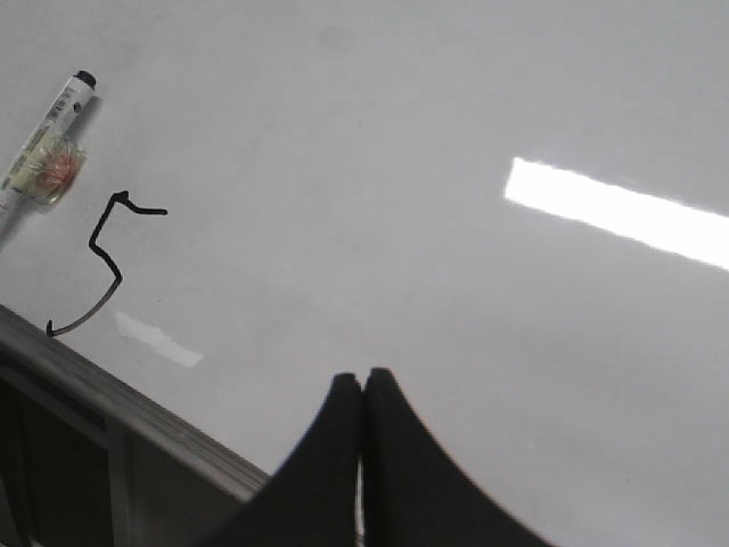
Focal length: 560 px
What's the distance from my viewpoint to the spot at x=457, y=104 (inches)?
Somewhere near 13.1 inches.
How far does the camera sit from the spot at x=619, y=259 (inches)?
Close to 11.2 inches.
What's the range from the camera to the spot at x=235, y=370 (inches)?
Roughly 12.5 inches from the viewpoint.
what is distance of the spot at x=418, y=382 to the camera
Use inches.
The spot at x=418, y=382 sits about 11.6 inches away.
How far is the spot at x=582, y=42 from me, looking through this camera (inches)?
12.7 inches from the camera.
